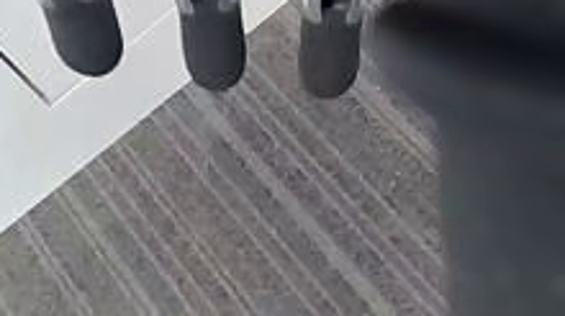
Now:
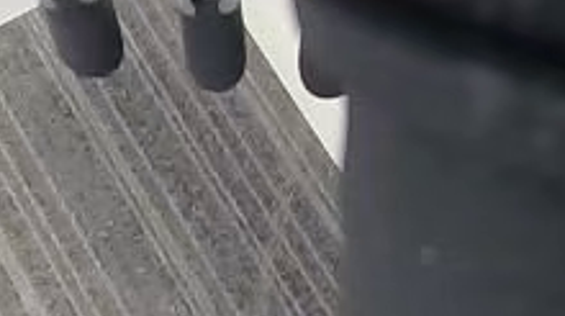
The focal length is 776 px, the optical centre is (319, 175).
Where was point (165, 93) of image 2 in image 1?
hidden
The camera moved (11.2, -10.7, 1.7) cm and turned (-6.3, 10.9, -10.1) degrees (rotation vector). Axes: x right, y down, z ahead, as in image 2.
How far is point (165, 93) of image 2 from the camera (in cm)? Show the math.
Same point in image 1: hidden, so can't triangulate
Depth ≈ 65.4 cm
